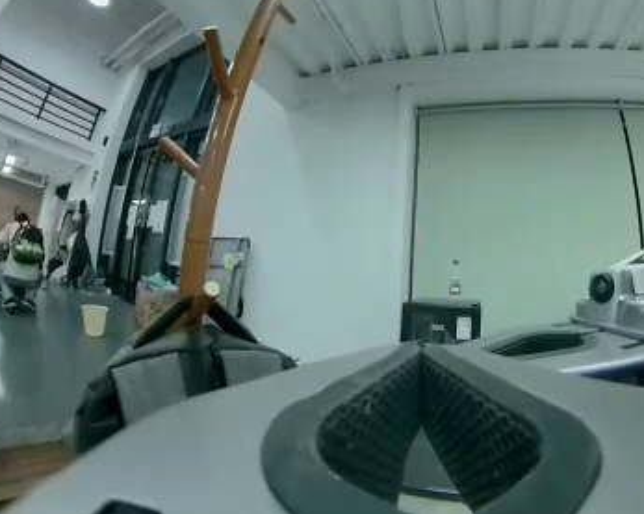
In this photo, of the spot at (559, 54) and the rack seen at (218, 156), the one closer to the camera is the rack seen at (218, 156).
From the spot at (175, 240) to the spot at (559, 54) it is 4.61 metres.
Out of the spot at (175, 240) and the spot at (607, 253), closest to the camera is the spot at (607, 253).
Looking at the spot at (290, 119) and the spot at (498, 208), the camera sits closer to the spot at (498, 208).
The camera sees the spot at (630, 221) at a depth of 1.20 metres.
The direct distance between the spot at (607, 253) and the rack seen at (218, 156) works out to 2.29 metres.
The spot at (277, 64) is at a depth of 2.18 metres.
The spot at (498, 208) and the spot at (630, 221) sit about 1.05 metres from each other.
